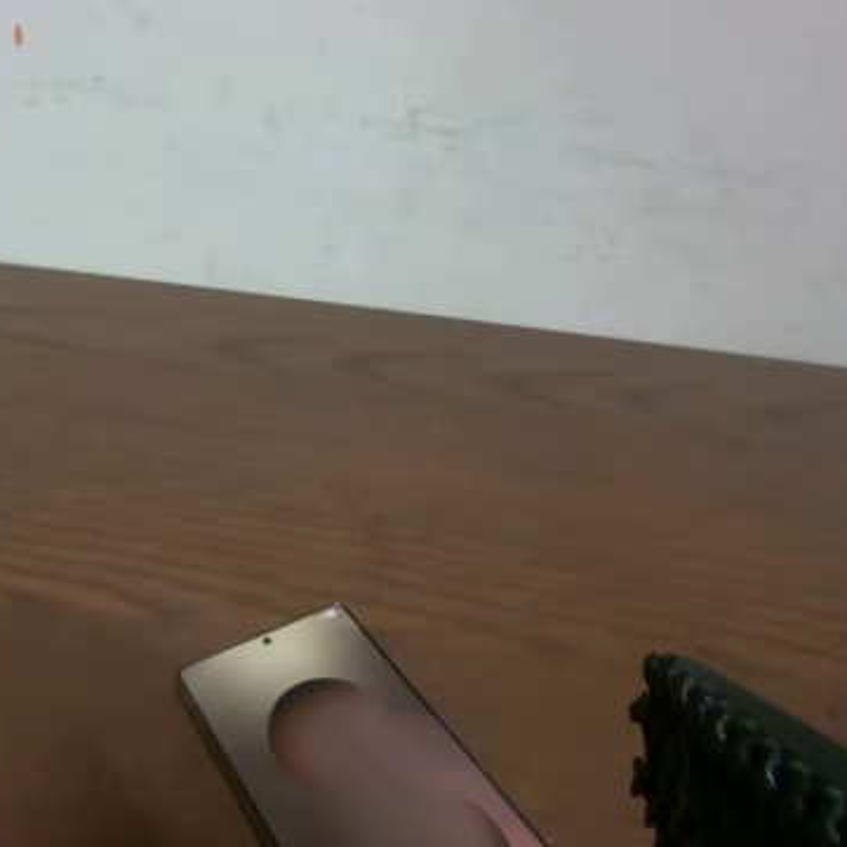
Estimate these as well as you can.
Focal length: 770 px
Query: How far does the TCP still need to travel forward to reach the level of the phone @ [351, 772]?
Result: About 4.4in
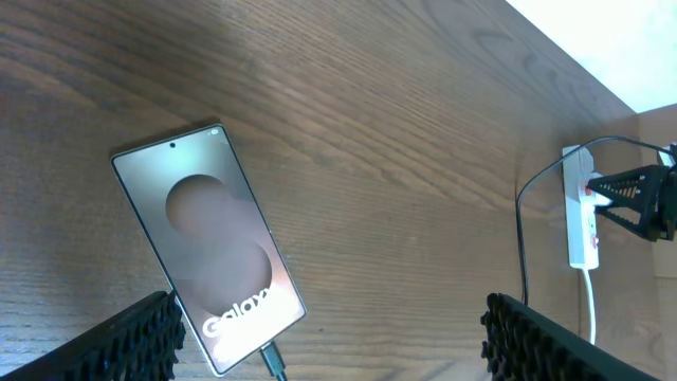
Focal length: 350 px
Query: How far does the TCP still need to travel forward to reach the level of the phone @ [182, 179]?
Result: About 5.7in
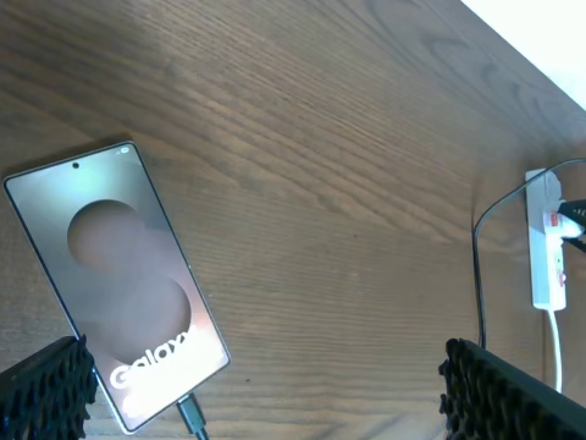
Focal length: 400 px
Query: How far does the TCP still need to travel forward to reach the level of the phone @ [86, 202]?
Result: About 5.6in
